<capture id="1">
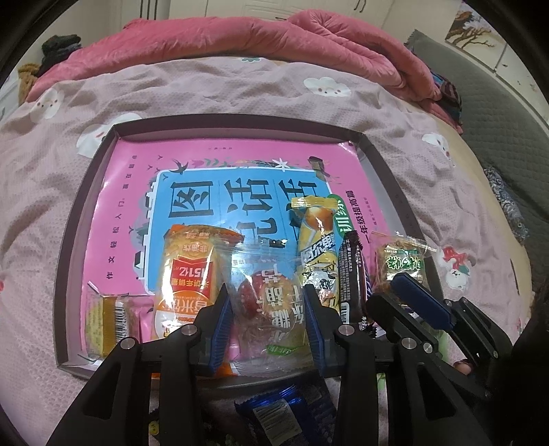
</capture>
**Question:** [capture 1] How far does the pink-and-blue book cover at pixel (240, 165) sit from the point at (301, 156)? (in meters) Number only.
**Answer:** 0.070

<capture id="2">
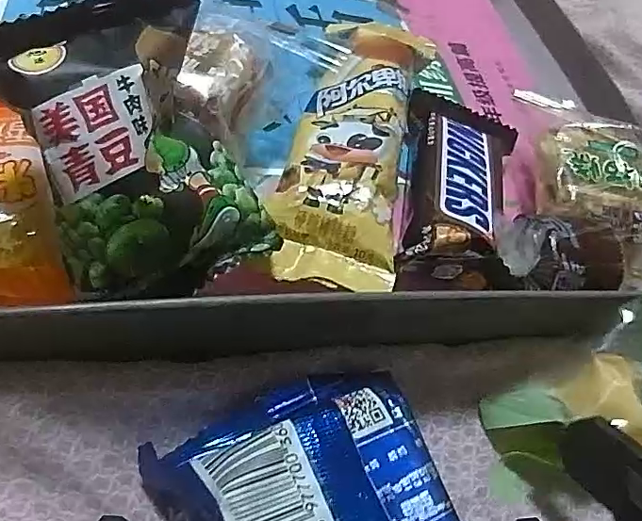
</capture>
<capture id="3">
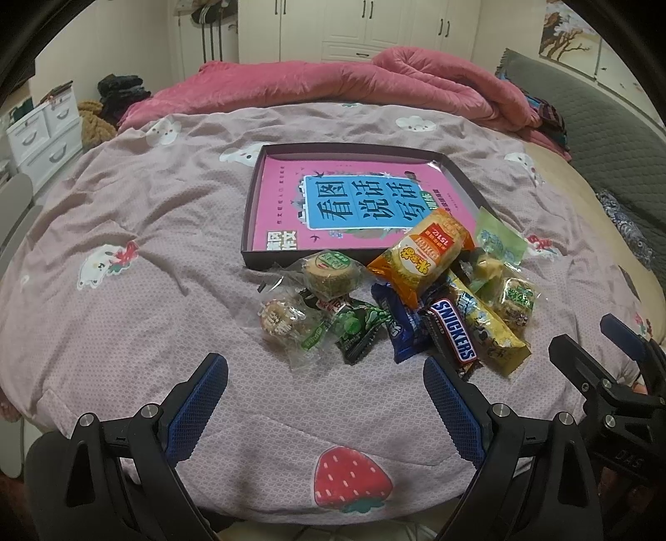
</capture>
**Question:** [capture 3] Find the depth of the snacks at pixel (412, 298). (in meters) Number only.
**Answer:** 0.190

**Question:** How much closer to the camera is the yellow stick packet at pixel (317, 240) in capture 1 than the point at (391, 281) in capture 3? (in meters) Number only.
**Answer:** 0.049

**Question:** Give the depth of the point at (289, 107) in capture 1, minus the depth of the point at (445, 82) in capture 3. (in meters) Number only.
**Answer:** -0.437

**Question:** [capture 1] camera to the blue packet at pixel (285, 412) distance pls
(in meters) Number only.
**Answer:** 0.093

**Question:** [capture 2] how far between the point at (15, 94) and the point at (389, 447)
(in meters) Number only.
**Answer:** 0.104

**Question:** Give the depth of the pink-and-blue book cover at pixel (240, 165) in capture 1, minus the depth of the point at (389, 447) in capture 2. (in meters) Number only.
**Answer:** 0.080

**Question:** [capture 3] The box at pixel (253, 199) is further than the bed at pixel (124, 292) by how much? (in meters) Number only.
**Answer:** 0.073

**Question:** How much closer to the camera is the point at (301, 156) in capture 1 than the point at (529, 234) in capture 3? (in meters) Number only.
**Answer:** 0.096

